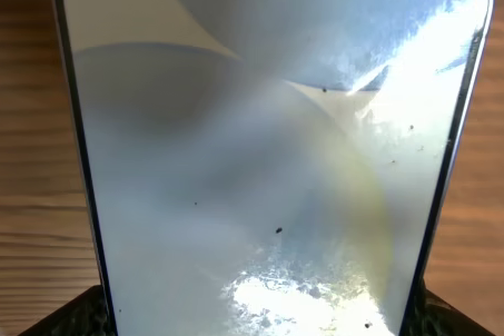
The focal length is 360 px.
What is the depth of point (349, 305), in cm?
9.0
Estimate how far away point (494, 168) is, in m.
0.17
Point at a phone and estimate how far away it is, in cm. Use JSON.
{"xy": [269, 88], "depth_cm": 7.1}
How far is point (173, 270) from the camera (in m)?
0.09
